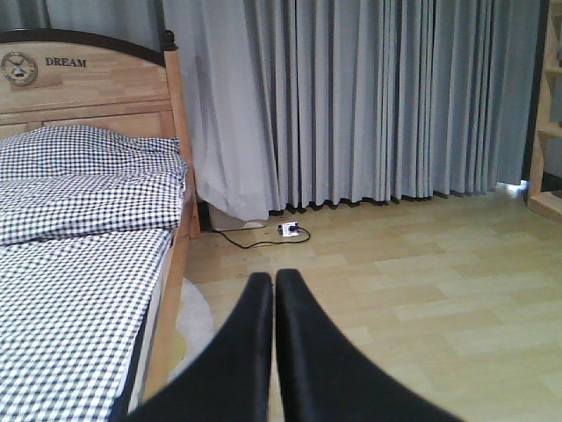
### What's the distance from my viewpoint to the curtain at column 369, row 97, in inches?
104.2

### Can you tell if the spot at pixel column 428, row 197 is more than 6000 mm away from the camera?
nope

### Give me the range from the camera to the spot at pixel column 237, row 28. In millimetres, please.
2313

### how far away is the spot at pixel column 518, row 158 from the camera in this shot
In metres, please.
2.892

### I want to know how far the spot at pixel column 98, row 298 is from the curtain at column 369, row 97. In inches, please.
81.1

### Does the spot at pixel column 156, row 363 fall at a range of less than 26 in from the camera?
nope

